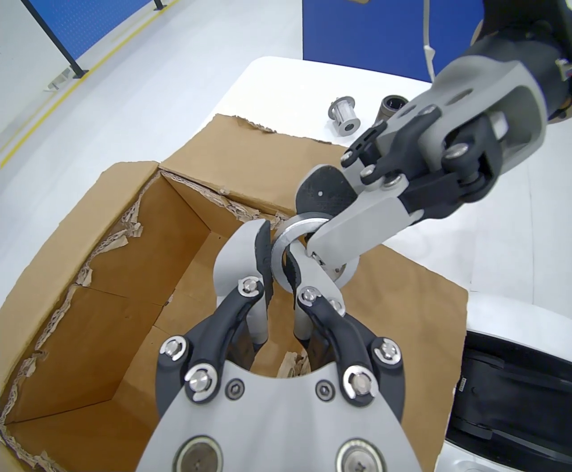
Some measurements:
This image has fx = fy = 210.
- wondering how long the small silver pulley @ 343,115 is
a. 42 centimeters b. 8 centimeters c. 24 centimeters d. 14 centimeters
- b
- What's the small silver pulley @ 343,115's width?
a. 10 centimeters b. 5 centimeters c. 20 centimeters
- b
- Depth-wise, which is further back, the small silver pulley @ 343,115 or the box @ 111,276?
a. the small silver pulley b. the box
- a
